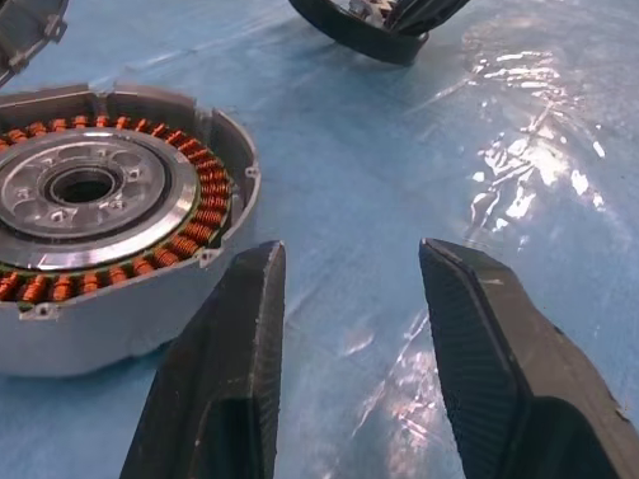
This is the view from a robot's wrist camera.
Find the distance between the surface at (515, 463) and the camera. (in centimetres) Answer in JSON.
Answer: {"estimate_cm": 6.3}
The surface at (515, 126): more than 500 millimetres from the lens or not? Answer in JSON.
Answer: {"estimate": false}
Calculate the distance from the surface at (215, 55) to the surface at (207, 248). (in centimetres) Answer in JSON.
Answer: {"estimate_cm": 16.2}
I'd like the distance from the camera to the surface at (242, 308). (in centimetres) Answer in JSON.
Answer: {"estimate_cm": 7.1}
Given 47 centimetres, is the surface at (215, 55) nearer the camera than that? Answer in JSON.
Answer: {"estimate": true}
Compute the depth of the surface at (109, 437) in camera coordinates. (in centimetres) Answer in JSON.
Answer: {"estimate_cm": 10.8}
